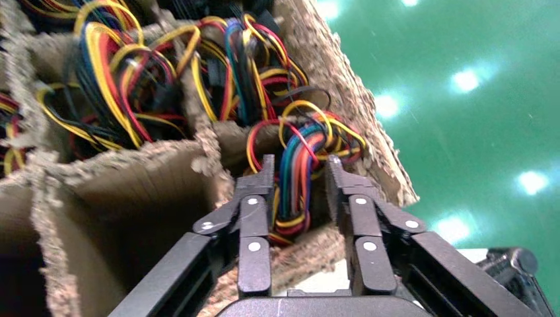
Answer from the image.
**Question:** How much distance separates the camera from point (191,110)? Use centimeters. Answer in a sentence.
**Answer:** By my estimate, point (191,110) is 19.4 cm from the camera.

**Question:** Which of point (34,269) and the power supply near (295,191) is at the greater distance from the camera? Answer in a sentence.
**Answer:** Ranking point (34,269) and the power supply near (295,191) by depth, the farther comes out as point (34,269).

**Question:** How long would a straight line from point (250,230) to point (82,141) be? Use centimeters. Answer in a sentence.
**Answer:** Taking depth into account, point (250,230) and point (82,141) are 17.2 cm apart.

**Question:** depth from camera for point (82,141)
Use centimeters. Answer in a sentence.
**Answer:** The distance between the lens and point (82,141) is 19.9 cm.

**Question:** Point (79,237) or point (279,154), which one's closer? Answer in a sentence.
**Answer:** In the depth comparison of point (279,154) and point (79,237), the closer one is point (79,237).

